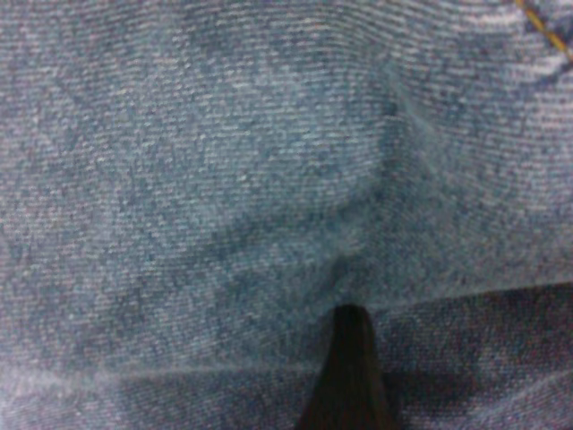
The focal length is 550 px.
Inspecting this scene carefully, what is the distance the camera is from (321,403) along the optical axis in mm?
87

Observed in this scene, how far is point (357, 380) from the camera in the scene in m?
0.094

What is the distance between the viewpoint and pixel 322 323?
11.6cm

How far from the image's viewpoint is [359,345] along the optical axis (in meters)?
0.104

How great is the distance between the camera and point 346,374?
0.096m
